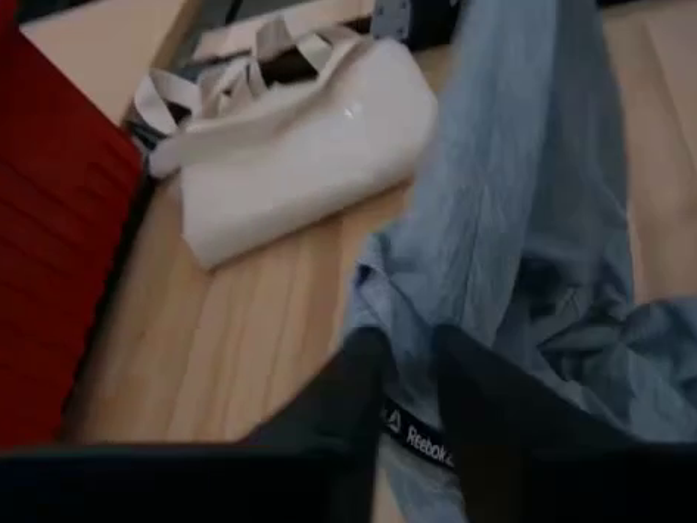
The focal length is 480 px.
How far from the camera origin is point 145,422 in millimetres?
431

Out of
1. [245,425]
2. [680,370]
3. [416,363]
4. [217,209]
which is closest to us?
[416,363]

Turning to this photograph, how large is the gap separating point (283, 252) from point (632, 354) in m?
0.315

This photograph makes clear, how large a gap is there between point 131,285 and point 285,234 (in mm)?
189

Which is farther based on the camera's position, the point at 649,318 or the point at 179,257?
the point at 179,257

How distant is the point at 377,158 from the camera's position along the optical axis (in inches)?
17.96

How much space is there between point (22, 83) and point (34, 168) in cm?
7.8

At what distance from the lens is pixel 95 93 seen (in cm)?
72.2

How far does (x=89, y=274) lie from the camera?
1.561 ft

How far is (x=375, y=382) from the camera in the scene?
7.7 cm

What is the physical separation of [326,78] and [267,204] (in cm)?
18.3

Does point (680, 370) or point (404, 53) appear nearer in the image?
point (680, 370)

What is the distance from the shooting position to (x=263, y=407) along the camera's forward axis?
396 millimetres

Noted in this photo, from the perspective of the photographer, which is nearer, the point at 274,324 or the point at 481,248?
the point at 481,248

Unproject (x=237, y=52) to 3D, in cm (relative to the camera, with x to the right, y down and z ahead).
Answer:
(-16.0, -30.5, 70.4)

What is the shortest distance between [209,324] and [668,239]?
398 mm

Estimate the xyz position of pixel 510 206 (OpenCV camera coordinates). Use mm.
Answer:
(48, -16, 139)

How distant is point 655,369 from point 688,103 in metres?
0.262

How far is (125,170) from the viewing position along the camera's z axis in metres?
0.553

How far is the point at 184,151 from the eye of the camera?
0.553 m

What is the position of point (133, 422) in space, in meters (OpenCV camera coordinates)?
(-0.194, 0.145, 0.436)

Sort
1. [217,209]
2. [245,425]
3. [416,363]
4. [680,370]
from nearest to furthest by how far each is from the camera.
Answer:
1. [416,363]
2. [680,370]
3. [245,425]
4. [217,209]

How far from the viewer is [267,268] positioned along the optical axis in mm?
474
